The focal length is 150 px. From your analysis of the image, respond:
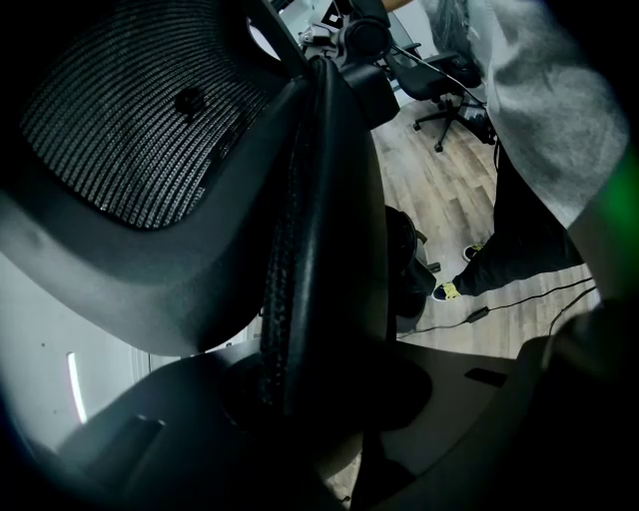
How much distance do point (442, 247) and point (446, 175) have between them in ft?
1.831

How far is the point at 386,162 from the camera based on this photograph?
1204mm

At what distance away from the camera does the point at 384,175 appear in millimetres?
1196

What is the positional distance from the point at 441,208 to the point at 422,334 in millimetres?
829

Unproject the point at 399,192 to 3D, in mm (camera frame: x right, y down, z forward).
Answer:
(651, -521, 1066)

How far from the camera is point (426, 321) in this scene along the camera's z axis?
0.753 meters

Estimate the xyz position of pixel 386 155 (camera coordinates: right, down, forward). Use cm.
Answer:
(66.1, -98.6, 122.0)

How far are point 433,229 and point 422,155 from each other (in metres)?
0.690

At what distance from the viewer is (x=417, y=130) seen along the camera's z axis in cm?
102.2

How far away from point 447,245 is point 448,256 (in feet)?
0.253

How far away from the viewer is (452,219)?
2.506ft

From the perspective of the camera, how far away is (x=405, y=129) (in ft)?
3.665

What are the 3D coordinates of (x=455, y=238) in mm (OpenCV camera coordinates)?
(843, -118, 734)

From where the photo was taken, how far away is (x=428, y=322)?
743mm

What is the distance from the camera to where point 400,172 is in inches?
42.88

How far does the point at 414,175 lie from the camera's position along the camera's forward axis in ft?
3.273
